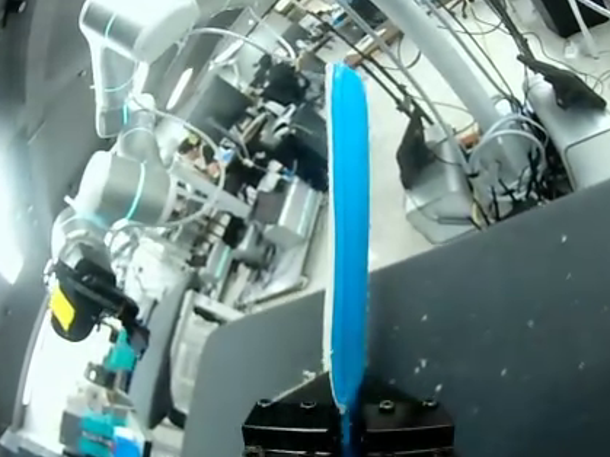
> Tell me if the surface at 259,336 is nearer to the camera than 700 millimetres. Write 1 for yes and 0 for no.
1
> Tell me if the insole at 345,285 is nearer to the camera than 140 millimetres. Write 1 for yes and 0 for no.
1
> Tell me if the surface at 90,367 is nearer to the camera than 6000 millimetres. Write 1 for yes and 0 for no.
1
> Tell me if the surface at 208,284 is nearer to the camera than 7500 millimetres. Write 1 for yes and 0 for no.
1
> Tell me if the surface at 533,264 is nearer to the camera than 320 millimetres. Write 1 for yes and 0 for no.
1
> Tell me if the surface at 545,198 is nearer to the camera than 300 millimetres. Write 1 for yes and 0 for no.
0
